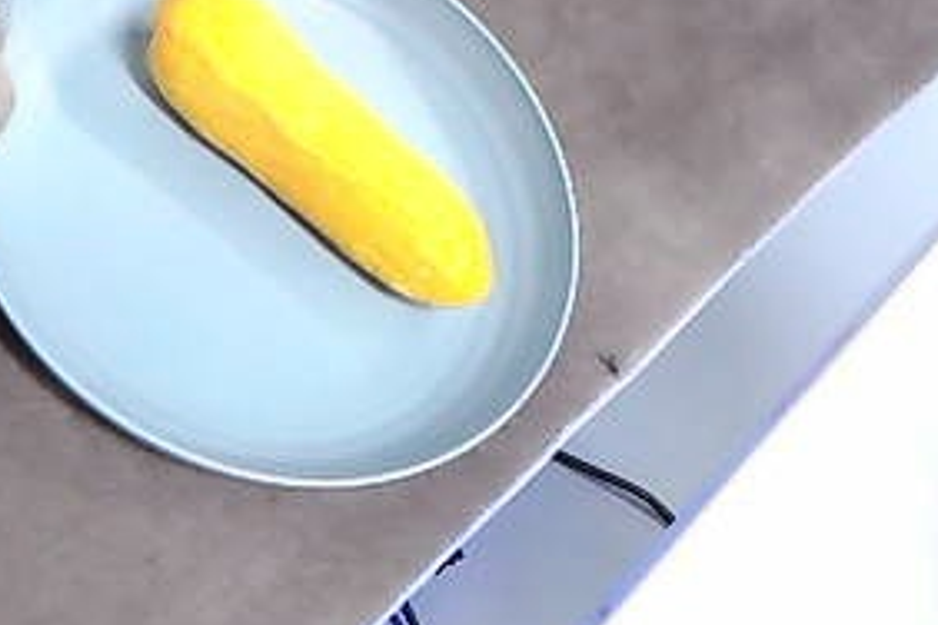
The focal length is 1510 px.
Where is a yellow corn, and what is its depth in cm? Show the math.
Position in the image: (251, 84)
Edge pixels: (277, 195), (366, 105)
Apparent size = √((366 - 277)² + (195 - 105)²) = 127 px
Actual size ≈ 3.8 cm
Distance = focal length × actual size / apparent size = 1510 × 3.8 / 127 = 45.2 cm
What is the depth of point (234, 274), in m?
0.46
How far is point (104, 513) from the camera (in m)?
0.42
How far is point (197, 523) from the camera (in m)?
0.43
